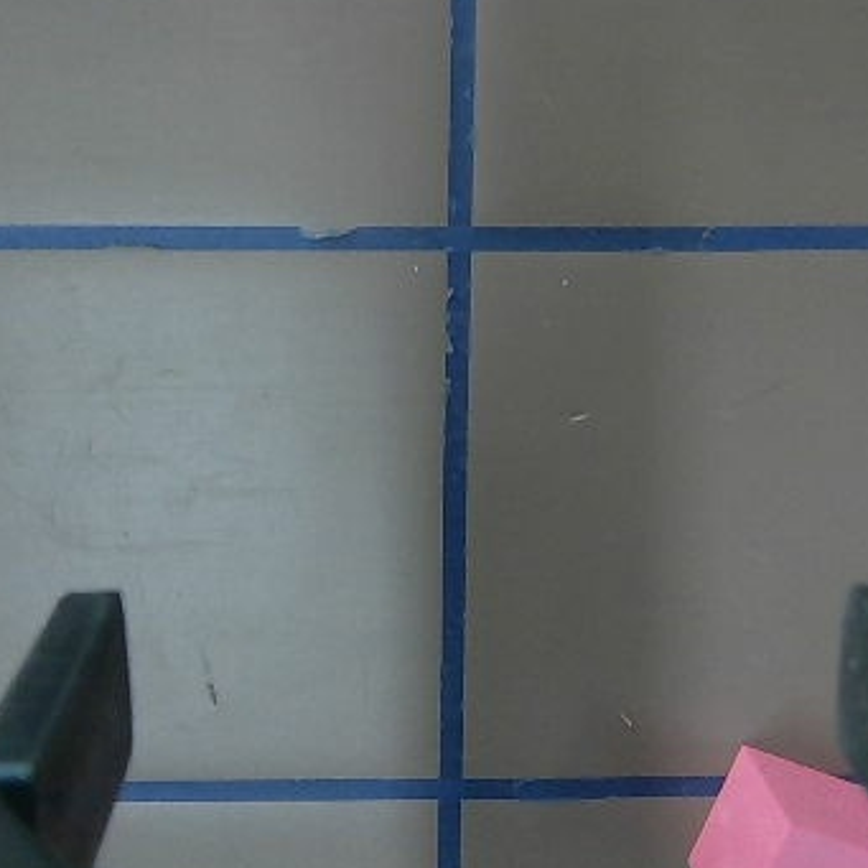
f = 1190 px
**Question:** Does the pink cube lie on the left-hand or right-hand side of the gripper?
**Answer:** right

**Question:** Homework: in the wrist camera image, how far above or below the gripper axis is the pink cube, in cm? Roughly is fine.
**Answer:** 22cm down

**Question:** fingertips to the pink cube, forward component along the gripper's axis only, in cm? Roughly is fine.
**Answer:** about 26cm

